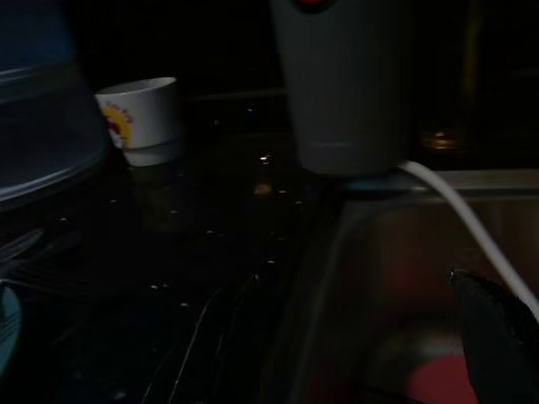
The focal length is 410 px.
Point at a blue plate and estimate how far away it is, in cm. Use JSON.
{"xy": [10, 305], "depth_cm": 22.0}
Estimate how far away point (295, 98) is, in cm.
35.6
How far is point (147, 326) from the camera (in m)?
0.226
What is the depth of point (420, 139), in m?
0.405
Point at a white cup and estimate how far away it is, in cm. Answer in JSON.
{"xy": [140, 109], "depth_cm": 42.5}
